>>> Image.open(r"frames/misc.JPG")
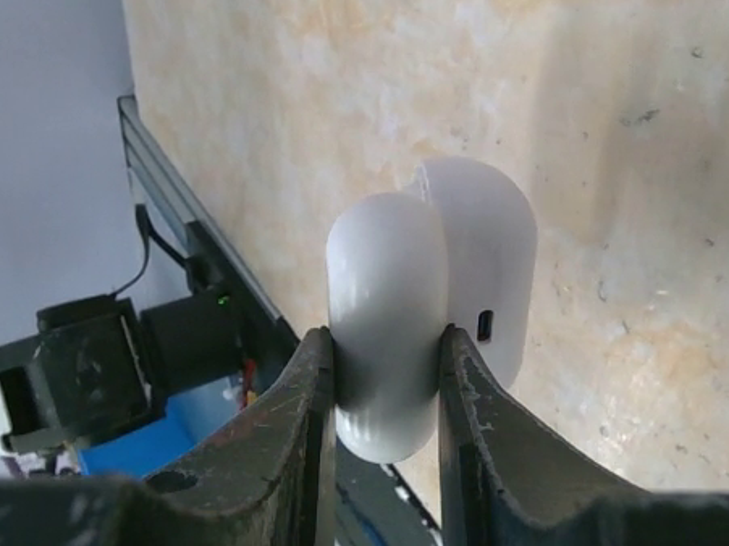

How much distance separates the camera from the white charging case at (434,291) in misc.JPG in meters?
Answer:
Approx. 0.130m.
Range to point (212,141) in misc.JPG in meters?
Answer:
Approx. 0.474m.
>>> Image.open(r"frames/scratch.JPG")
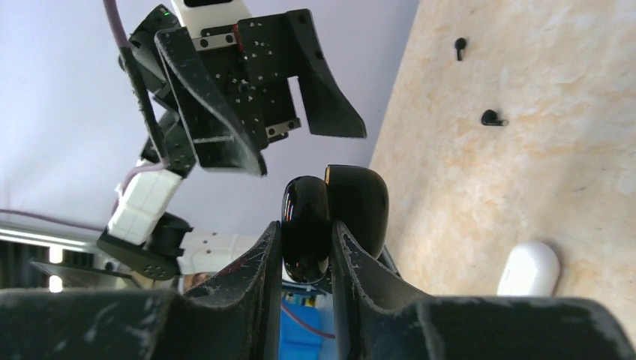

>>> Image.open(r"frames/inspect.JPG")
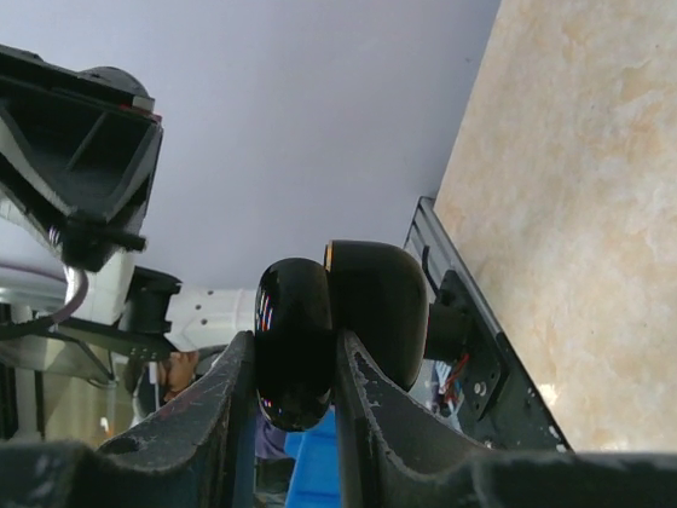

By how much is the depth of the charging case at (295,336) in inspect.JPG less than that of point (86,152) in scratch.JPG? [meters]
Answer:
0.636m.
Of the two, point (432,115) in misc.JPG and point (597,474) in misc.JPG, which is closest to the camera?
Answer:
Point (597,474) in misc.JPG.
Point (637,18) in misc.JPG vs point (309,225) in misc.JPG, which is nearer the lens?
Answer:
Point (637,18) in misc.JPG.
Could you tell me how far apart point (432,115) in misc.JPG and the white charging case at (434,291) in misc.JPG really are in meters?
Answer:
Approx. 0.127m.
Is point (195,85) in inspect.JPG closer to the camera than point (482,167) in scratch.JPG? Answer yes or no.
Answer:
No.
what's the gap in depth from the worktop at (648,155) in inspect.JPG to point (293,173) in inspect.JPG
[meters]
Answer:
Approx. 0.441m.
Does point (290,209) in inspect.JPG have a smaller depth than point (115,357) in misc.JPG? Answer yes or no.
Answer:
No.
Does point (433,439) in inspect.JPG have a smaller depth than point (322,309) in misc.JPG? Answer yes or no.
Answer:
Yes.
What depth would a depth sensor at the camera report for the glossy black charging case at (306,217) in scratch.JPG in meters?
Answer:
Approx. 0.134m.
